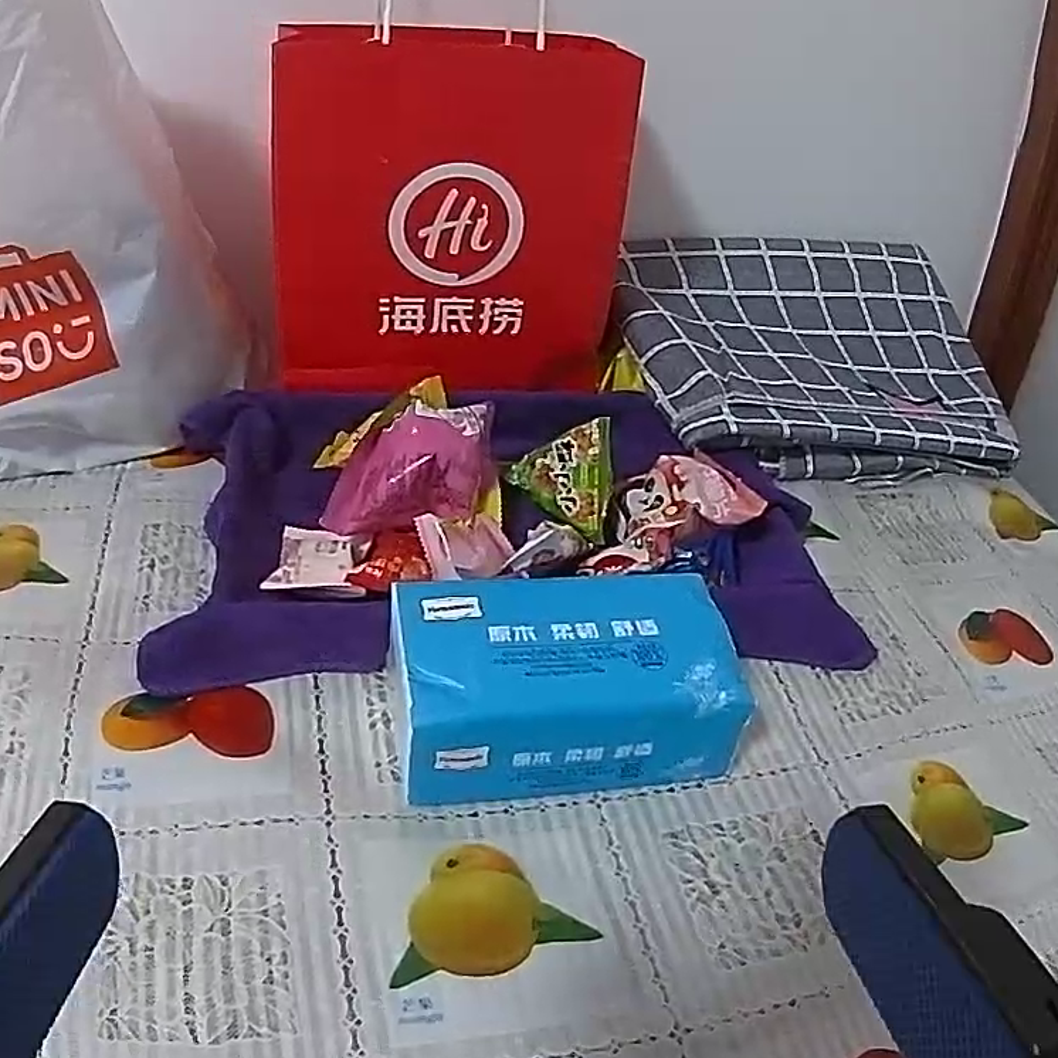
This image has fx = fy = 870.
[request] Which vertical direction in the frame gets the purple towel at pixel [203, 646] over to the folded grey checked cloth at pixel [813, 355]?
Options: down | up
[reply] up
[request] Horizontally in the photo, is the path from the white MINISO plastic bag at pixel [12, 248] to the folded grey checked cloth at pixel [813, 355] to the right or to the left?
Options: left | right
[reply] right
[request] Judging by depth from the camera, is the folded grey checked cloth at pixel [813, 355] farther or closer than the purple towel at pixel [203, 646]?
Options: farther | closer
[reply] farther
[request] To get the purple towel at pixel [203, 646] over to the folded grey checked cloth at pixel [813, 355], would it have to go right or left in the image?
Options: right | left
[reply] right
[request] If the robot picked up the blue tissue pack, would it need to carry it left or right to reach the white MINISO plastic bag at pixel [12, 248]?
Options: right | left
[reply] left
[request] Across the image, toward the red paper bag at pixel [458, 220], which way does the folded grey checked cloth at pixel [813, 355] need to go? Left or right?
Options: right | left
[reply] left
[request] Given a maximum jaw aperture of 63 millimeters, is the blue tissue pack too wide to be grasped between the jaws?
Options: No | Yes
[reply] Yes
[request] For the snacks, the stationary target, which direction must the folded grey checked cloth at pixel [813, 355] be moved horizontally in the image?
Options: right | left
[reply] left
